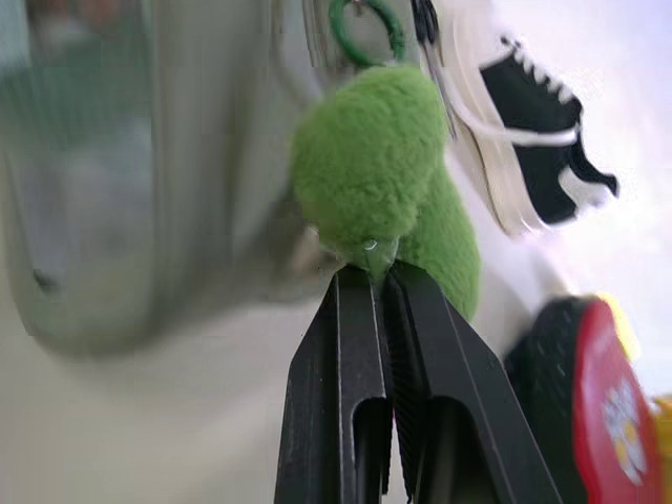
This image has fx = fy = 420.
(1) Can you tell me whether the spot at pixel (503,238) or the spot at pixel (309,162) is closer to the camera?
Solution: The spot at pixel (309,162).
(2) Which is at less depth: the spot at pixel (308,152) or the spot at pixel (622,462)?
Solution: The spot at pixel (308,152).
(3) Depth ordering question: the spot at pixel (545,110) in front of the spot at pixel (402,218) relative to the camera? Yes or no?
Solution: No.
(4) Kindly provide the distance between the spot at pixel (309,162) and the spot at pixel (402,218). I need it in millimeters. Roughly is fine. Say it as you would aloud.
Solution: Twenty-two millimetres.
